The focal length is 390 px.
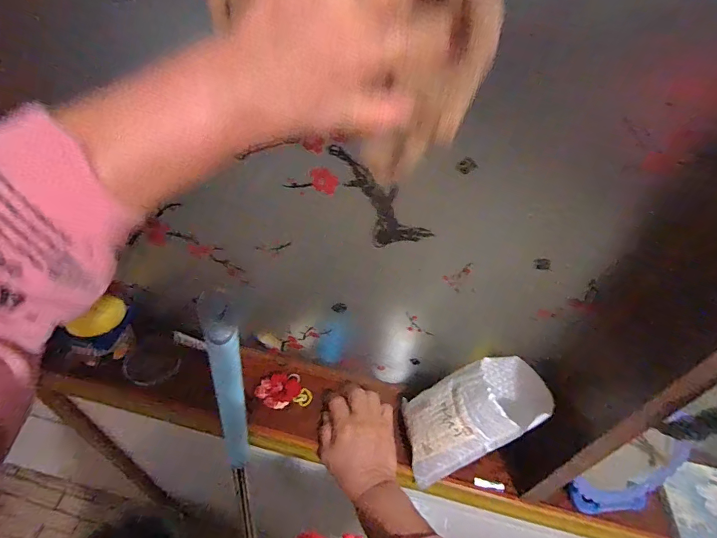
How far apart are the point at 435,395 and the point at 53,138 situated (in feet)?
1.592

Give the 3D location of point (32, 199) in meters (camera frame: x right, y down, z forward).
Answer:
(-0.184, -0.039, 0.223)

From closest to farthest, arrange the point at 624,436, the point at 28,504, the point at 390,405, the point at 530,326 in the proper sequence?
the point at 624,436 < the point at 530,326 < the point at 390,405 < the point at 28,504

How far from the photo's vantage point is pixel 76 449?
4.632ft

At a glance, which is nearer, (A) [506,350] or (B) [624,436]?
(B) [624,436]

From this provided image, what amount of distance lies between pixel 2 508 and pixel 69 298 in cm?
145.2

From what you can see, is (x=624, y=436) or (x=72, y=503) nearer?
(x=624, y=436)

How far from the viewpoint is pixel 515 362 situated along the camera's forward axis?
0.517 metres

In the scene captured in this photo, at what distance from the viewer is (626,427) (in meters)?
0.367

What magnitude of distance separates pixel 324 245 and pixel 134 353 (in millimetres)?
348

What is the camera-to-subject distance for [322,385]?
24.59 inches

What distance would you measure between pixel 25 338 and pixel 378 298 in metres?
0.433

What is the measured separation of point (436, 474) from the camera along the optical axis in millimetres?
525

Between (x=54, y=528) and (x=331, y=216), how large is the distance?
148.5 centimetres

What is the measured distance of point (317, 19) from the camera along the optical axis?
9.98 inches

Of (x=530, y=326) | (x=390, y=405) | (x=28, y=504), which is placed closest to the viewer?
(x=530, y=326)

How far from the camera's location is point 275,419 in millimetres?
585

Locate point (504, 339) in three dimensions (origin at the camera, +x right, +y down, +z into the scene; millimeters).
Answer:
(197, 95, 532)

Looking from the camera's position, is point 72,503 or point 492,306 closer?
point 492,306

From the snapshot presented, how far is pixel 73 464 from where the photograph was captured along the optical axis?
140.0 cm

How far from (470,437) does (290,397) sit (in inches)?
10.57

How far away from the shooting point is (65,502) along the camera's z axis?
52.10 inches

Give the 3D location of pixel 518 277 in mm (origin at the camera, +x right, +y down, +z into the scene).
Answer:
(208, 11, 515)
